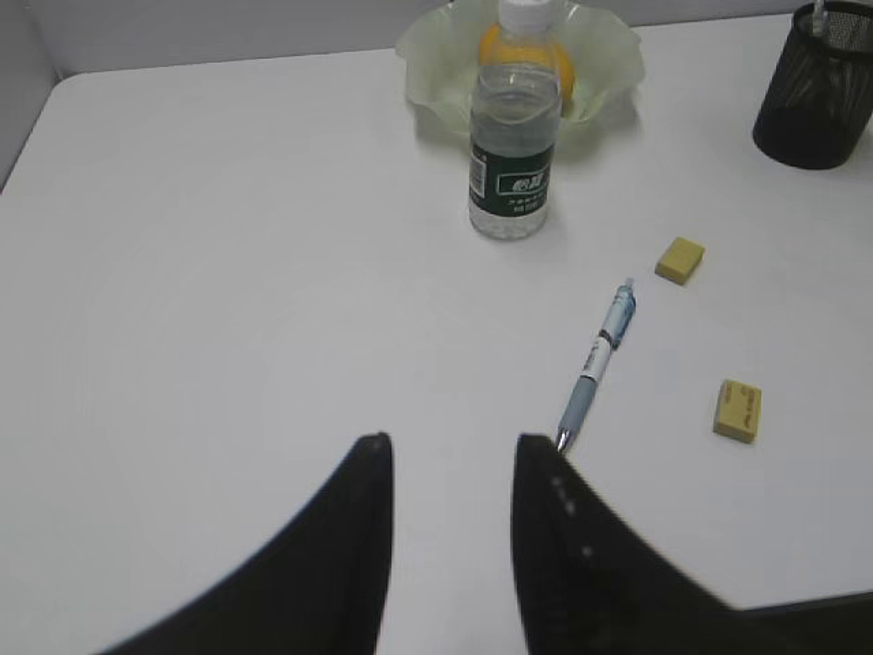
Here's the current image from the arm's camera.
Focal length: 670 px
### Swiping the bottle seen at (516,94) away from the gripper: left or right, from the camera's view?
Right.

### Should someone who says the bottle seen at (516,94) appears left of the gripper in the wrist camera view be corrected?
Yes.

